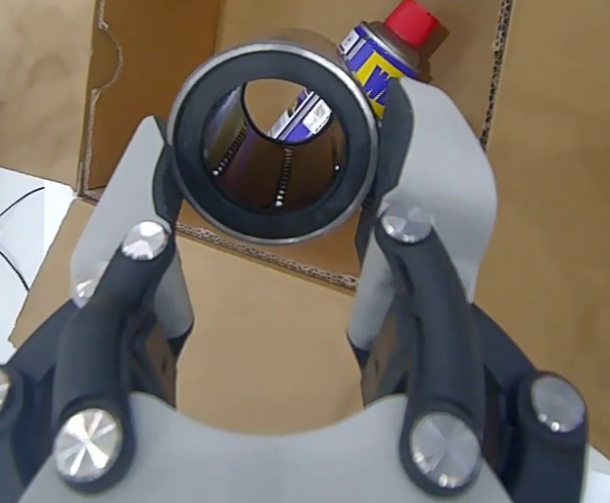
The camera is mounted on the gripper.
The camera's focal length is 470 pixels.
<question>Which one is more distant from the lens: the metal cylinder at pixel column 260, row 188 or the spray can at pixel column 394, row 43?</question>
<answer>The spray can is further.</answer>
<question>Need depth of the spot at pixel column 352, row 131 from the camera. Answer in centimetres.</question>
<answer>About 10.2 centimeters from the camera.</answer>
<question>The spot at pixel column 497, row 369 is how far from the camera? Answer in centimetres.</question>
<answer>Around 8.2 centimeters.</answer>
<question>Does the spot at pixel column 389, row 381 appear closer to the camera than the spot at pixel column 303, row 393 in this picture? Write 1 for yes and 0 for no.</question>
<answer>1</answer>
